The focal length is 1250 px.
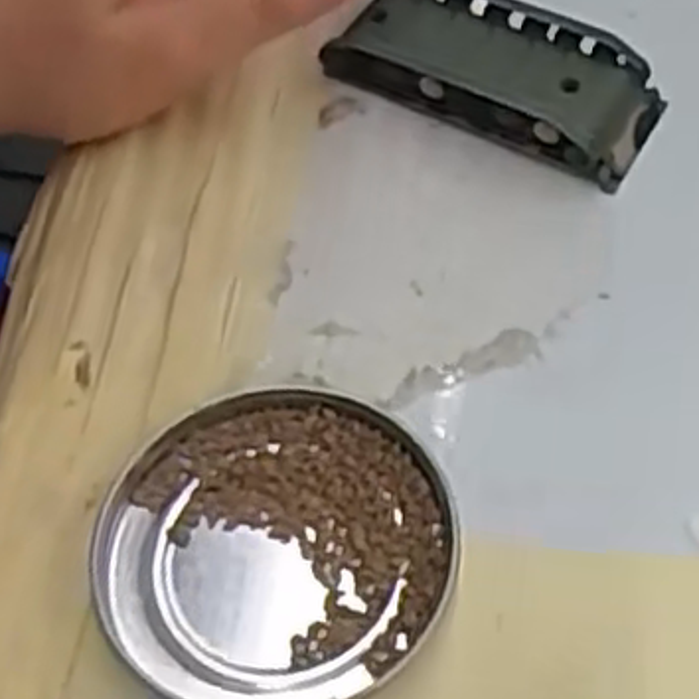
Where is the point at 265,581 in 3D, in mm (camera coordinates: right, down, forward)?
(-18, 52, 295)

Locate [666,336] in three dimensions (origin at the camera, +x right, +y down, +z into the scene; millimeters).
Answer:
(85, -3, 329)

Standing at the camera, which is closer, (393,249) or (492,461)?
(492,461)

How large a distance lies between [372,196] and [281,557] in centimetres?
11.2

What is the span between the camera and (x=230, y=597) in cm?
29.3

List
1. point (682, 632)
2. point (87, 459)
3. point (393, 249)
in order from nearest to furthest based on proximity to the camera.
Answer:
point (682, 632)
point (87, 459)
point (393, 249)

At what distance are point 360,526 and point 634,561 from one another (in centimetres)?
6.5

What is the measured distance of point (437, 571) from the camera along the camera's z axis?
0.959ft

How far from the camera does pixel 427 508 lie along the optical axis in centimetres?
30.0

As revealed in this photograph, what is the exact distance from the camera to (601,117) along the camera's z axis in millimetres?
355

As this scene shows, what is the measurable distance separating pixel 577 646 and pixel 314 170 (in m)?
0.156

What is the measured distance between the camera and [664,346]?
1.076 ft

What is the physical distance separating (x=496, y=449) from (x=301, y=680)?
7.3 centimetres

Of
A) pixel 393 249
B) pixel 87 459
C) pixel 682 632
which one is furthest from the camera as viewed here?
pixel 393 249

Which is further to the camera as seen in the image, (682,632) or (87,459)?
(87,459)

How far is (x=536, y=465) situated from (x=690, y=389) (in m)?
0.048

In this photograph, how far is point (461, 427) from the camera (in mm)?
315

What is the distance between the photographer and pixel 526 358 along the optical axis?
0.324m

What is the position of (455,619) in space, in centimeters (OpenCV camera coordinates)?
(2.4, 6.0, 28.4)

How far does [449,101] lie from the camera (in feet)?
1.198

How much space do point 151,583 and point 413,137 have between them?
153 mm

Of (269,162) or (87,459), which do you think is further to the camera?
(269,162)

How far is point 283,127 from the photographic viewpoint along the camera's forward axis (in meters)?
0.370
